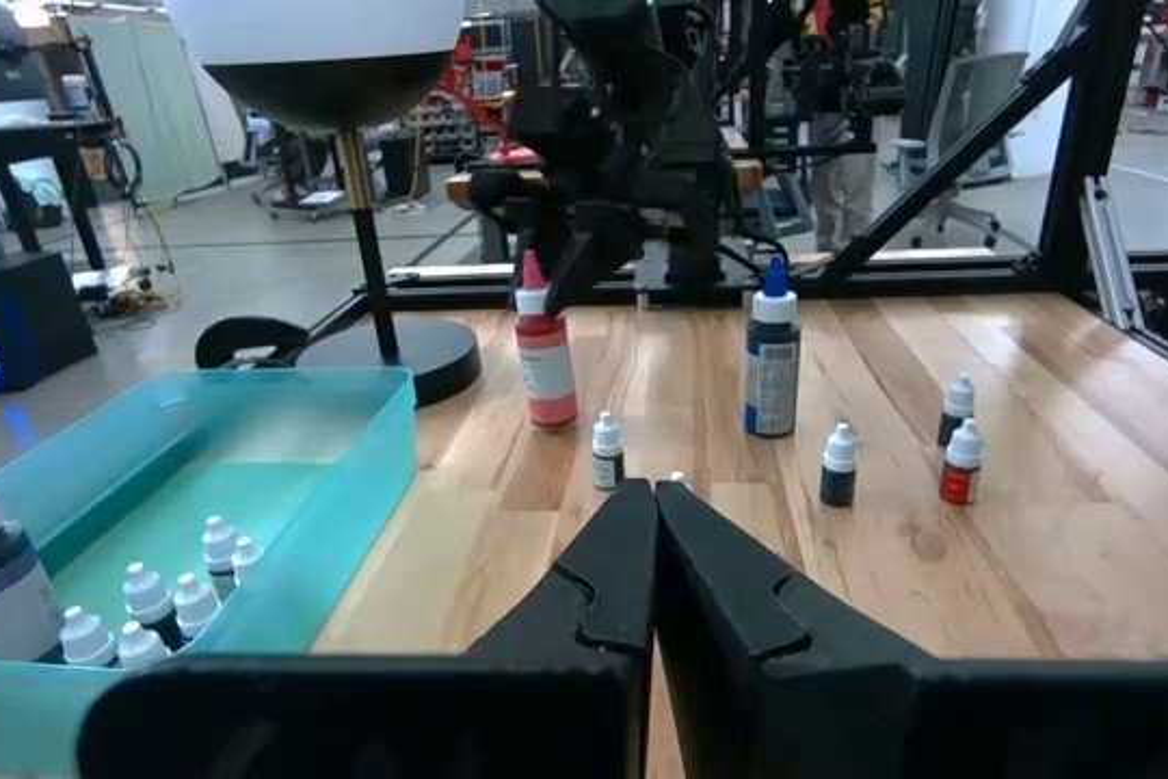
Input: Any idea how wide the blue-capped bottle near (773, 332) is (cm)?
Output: Roughly 3.3 cm
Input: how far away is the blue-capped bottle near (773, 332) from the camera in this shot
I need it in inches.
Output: Roughly 17.4 in
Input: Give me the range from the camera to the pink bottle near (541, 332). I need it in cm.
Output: Roughly 47.3 cm
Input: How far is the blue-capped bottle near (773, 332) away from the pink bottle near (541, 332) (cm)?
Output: Roughly 15.2 cm
